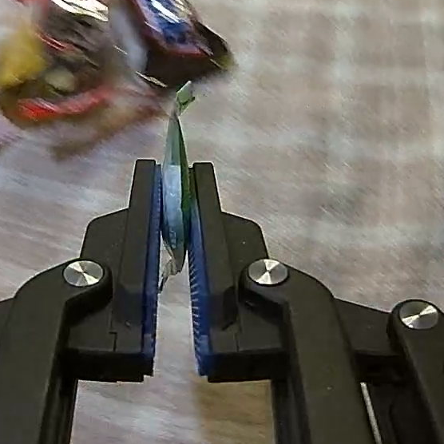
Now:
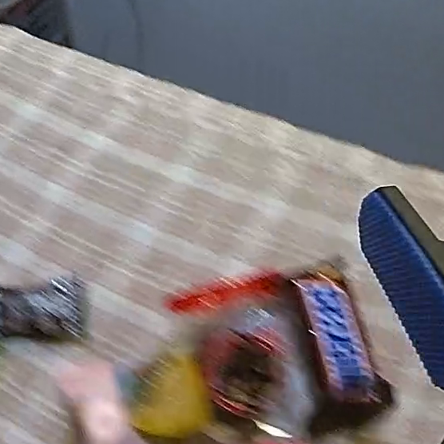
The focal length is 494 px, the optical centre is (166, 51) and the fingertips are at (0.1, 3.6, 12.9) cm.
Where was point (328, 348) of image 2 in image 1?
[146, 5]
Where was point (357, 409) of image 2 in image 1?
[188, 62]
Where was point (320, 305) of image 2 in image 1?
out of view
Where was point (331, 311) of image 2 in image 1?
out of view
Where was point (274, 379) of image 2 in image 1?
[98, 27]
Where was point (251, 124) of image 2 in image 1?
out of view
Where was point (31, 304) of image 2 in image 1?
out of view
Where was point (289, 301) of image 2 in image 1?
out of view
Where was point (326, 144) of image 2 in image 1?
out of view
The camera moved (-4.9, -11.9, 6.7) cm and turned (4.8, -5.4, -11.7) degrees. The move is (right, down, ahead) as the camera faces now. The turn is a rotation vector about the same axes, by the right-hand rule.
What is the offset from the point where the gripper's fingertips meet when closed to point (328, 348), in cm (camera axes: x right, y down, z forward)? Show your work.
Match in image 1: (146, 5)
Lens distortion: too large to triangulate
Estimated depth ≈ 16.0 cm
Right of the camera ≈ 6.4 cm
Down from the camera ≈ 11.7 cm
From the fingertips = (right, down, depth) - fingertips = (6.4, 11.7, 16.0) - (0.1, 3.6, 12.9) = (6.3, 8.1, 3.1) cm
Would the fingertips close on that exact spot? no
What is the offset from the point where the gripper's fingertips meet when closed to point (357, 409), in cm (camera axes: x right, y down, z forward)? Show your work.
Match in image 1: (188, 62)
Lens distortion: too large to triangulate
Estimated depth ≈ 14.8 cm
Right of the camera ≈ 7.7 cm
Down from the camera ≈ 14.4 cm
From the fingertips = (right, down, depth) - fingertips = (7.7, 14.4, 14.8) - (0.1, 3.6, 12.9) = (7.6, 10.8, 1.9) cm
Would the fingertips close on that exact spot? no
